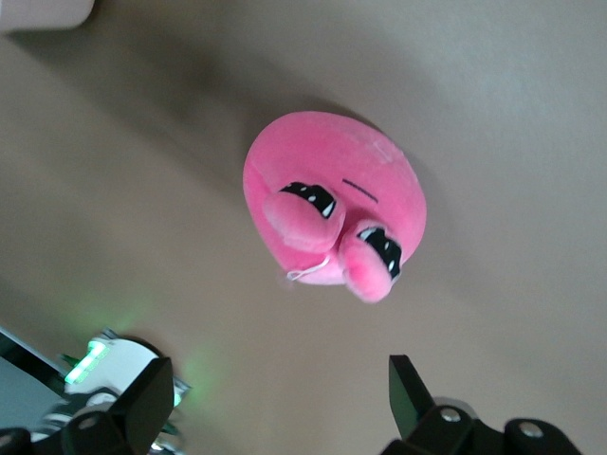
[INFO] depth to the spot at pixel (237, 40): 38.4 centimetres.
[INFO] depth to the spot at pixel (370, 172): 30.3 centimetres.
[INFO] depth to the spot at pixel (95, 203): 53.0 centimetres.
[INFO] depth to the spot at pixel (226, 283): 53.3 centimetres.
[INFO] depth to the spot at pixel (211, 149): 44.6 centimetres.
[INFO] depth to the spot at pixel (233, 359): 59.9 centimetres.
